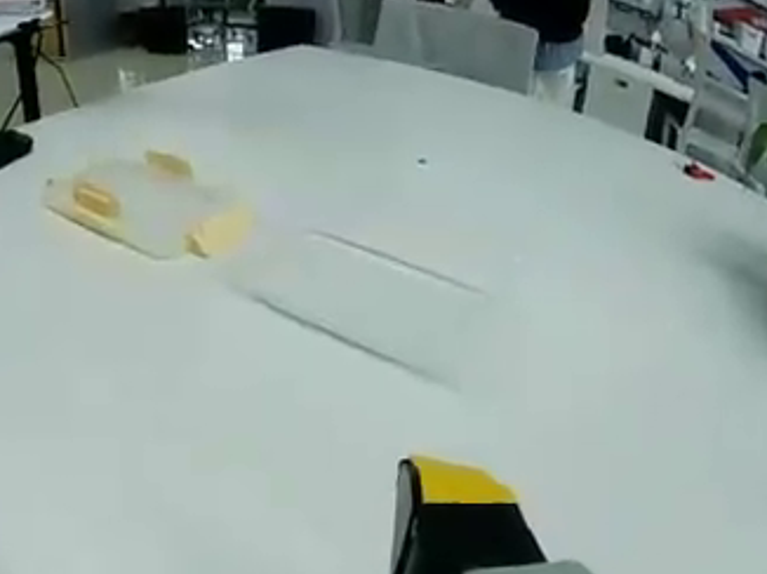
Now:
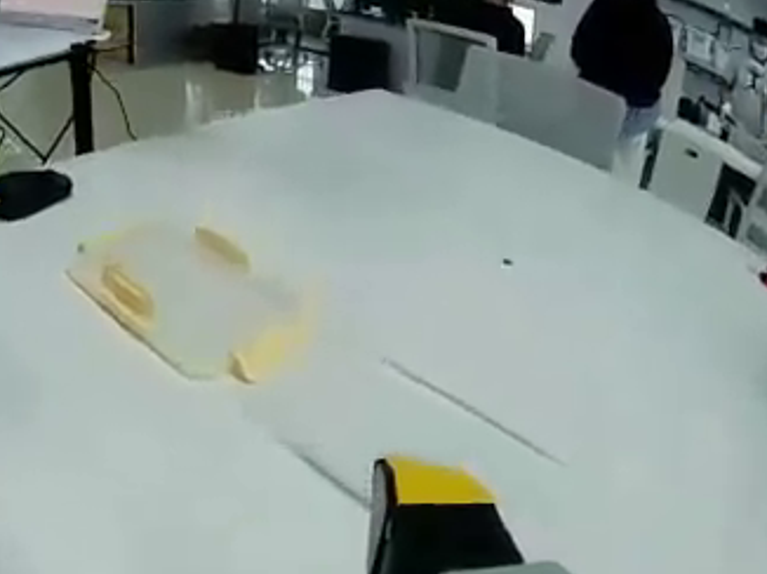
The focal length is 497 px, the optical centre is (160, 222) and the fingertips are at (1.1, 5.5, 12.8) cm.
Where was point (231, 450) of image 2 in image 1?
[202, 304]
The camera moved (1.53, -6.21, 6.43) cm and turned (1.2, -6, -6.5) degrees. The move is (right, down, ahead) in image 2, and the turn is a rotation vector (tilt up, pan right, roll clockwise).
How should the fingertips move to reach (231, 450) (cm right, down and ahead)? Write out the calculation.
Same point in image 1: (202, 304)
Lens distortion: too large to triangulate
Estimated depth ≈ 25.8 cm
Right of the camera ≈ 4.0 cm
Down from the camera ≈ 12.9 cm
From the fingertips = (right, down, depth) − fingertips = (4.0, 12.9, 25.8) − (1.1, 5.5, 12.8) = (2.9, 7.4, 13.0) cm
Between the fingers? no
